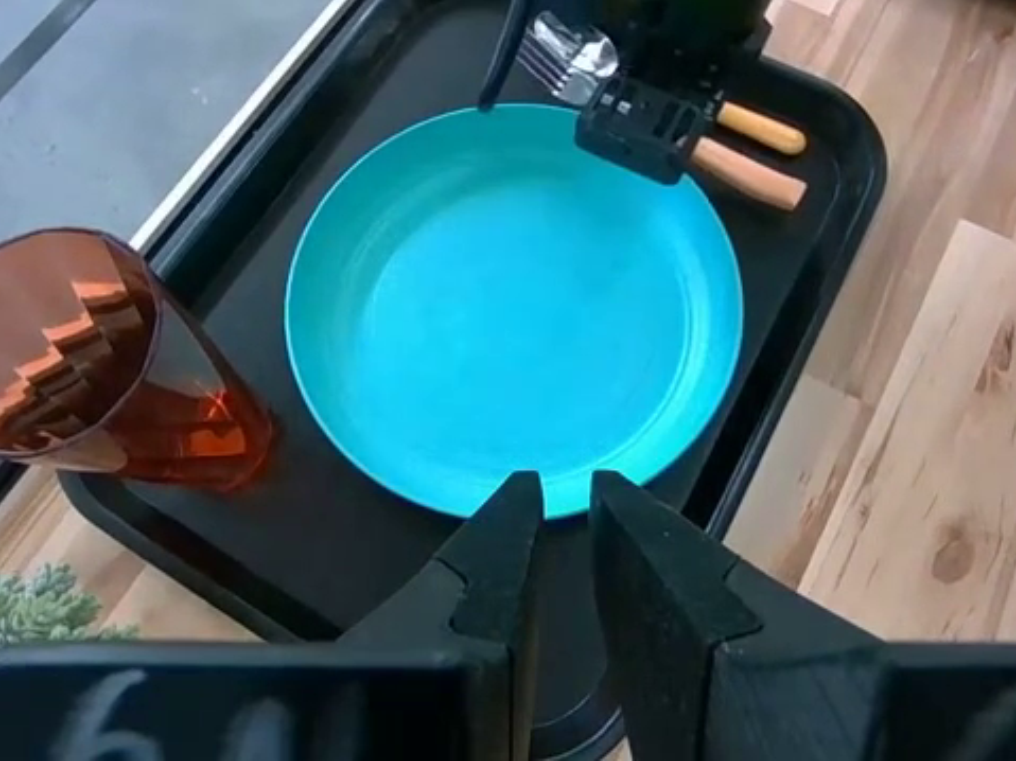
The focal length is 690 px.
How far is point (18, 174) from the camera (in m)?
1.52
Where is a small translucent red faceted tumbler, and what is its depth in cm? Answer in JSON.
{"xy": [77, 378], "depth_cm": 30.0}
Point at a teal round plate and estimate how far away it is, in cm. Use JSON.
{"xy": [512, 304], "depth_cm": 41.3}
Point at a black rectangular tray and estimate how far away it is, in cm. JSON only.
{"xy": [295, 552], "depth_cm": 37.1}
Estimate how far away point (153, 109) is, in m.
1.57
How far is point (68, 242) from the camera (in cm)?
26.2
